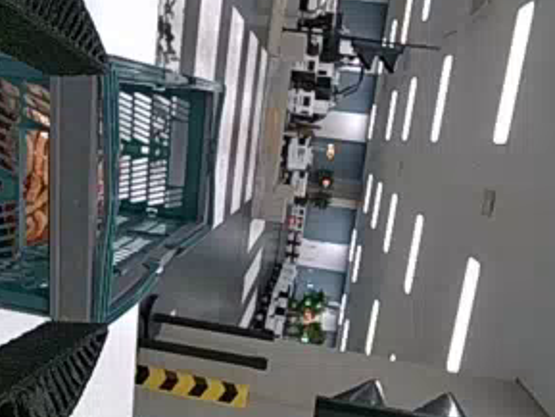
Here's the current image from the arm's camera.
Prompt: Which is nearer to us in this shot, the spot at (458,264) or the orange bag at (37,187)? Use a full sentence.
Response: For the spot at (458,264) versus the orange bag at (37,187), closer to the camera is the orange bag at (37,187).

Prompt: Looking at this photo, what's the depth of the spot at (477,394)? Use a full sentence.
Response: Relative to the camera, the spot at (477,394) sits at a depth of 2.85 m.

Prompt: Calculate the distance from the spot at (467,400) to the orange bag at (37,187). Use a full sentence.
Response: A straight line from the spot at (467,400) to the orange bag at (37,187) would be 3.09 m long.

Prompt: What depth does the camera see the spot at (408,258) at? Use a full sentence.
Response: From the viewpoint of this photo, the spot at (408,258) is 6.92 m away.

Prompt: If you measured from the camera, would the spot at (467,400) or the spot at (388,252) be closer? Use a full sentence.
Response: Between the spot at (388,252) and the spot at (467,400), the nearer to the camera turns out to be the spot at (467,400).

